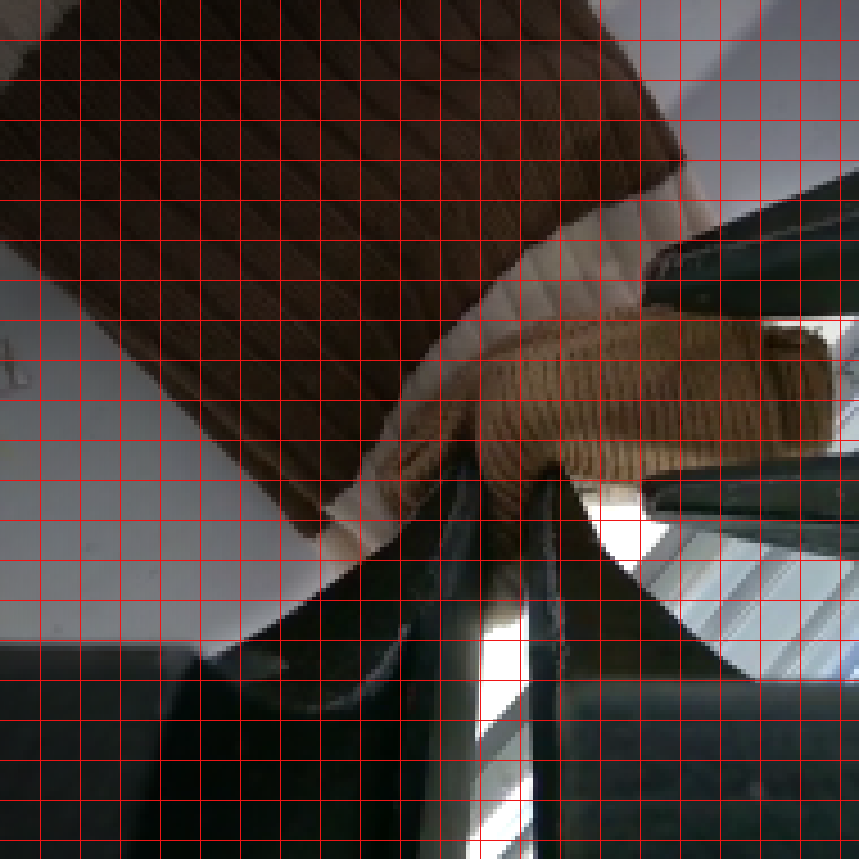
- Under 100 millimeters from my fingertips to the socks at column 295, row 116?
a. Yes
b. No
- a.
